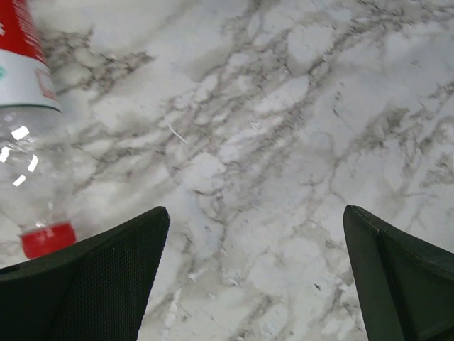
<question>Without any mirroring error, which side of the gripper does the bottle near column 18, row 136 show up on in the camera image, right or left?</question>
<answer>left</answer>
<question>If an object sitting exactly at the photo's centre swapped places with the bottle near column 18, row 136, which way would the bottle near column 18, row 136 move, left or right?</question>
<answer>right</answer>
